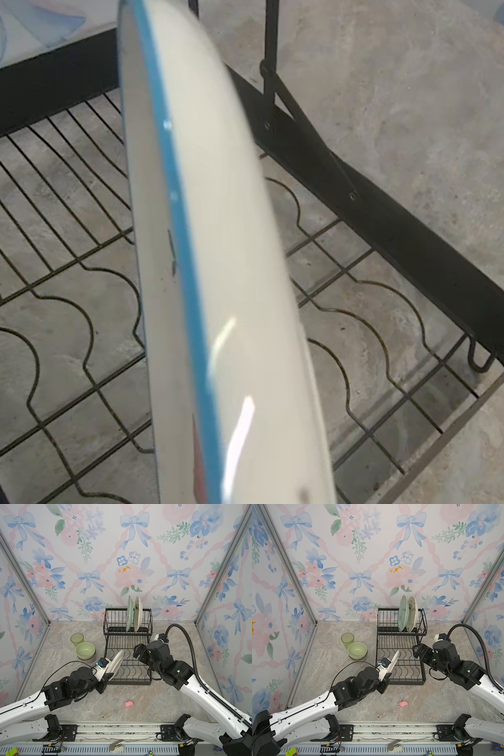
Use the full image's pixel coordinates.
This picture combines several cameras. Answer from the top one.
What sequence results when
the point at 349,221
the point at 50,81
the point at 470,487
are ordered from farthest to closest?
the point at 50,81 > the point at 349,221 > the point at 470,487

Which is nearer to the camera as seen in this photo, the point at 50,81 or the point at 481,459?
the point at 481,459

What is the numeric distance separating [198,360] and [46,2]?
633 millimetres

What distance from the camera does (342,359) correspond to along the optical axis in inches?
13.75

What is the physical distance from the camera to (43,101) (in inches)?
19.03

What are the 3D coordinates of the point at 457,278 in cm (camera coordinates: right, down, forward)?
(13.5, 1.7, 34.4)

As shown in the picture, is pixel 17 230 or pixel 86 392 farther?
pixel 17 230

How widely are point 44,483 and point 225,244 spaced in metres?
0.302

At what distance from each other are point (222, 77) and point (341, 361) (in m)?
0.284

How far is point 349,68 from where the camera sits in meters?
0.584

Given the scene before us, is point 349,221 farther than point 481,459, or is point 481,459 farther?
point 349,221

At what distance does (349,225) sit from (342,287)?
5.4 centimetres

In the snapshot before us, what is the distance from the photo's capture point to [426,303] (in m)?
0.372

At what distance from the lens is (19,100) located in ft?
1.546

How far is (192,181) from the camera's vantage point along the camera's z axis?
0.073 metres

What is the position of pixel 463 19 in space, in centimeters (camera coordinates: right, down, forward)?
(25.8, -26.1, 65.1)

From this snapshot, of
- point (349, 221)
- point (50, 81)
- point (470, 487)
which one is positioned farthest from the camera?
point (50, 81)

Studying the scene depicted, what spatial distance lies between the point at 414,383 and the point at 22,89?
37.0 cm

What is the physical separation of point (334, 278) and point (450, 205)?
14.6 cm

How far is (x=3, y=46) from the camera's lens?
604mm

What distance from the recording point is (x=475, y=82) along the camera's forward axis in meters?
0.572

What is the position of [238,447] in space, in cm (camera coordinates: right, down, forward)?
(-0.1, 2.0, 6.0)

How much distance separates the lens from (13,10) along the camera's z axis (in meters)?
0.592
